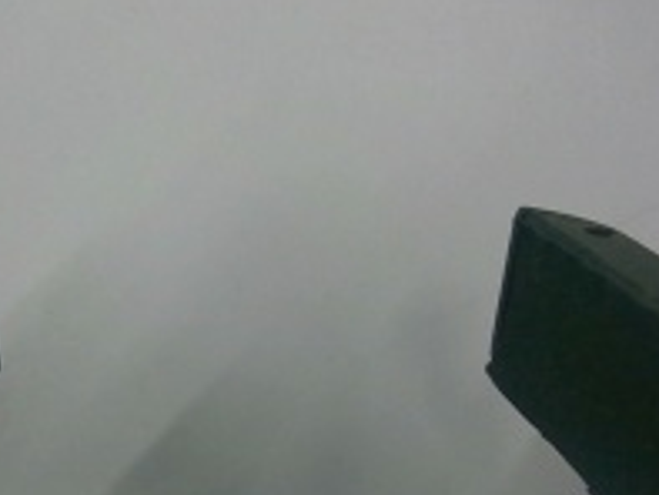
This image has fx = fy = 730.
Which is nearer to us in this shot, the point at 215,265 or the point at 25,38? point at 215,265
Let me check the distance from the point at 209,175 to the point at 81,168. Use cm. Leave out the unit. 2.9
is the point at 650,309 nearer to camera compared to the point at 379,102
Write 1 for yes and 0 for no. 1
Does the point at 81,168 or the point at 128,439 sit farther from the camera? point at 81,168
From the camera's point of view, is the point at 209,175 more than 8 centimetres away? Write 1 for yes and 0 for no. 1
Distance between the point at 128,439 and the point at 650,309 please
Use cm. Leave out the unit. 8.3
